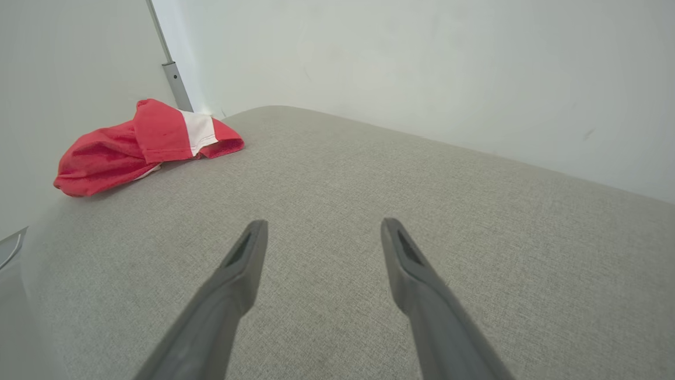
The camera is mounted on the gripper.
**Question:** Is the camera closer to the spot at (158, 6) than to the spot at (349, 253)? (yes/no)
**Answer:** no

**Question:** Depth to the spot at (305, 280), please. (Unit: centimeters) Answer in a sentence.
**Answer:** That's 22 cm.

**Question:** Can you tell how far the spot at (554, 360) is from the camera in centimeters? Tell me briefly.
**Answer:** Close to 16 cm.

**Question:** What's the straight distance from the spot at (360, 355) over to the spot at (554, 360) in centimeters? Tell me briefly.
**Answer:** ~12 cm

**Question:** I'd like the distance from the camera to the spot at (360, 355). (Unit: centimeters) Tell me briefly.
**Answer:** Roughly 17 cm.

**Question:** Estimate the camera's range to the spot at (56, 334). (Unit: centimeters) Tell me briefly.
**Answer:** About 22 cm from the camera.

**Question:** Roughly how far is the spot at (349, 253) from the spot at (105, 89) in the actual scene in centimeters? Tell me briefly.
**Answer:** Roughly 104 cm.

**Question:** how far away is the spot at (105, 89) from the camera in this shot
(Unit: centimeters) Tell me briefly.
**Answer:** 88 cm.

